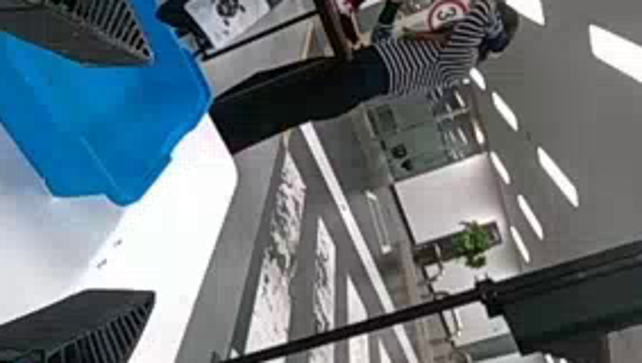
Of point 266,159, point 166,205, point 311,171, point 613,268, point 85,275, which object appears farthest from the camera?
point 311,171

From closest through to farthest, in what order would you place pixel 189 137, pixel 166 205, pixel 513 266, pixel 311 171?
pixel 166 205
pixel 189 137
pixel 311 171
pixel 513 266

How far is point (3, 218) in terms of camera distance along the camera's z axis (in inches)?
15.24

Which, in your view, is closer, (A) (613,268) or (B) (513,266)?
(A) (613,268)

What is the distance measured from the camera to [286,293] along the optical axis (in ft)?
10.143

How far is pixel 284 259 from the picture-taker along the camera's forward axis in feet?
10.678

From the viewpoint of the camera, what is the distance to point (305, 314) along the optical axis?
3.290 metres

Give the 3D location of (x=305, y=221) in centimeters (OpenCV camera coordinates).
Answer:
(-12.8, 31.9, 398.0)

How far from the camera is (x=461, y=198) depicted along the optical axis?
625.7 cm

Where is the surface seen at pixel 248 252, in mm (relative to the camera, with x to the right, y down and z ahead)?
(-404, 398, 2752)

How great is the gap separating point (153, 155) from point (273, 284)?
99.66 inches

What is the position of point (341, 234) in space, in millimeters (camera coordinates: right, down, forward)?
(207, 542, 5026)

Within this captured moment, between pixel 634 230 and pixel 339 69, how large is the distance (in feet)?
11.169

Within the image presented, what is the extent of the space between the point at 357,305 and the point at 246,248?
2.263 metres

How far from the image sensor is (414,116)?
6.246 metres

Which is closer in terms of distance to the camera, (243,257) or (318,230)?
(243,257)

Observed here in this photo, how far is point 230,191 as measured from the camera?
0.837 m

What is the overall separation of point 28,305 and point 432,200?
6.137 meters

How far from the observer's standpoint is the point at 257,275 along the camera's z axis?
278.1cm

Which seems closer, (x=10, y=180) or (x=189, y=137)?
(x=10, y=180)

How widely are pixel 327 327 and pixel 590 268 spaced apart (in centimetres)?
224.3

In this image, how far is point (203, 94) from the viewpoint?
0.675 meters

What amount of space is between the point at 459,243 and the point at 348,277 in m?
2.207
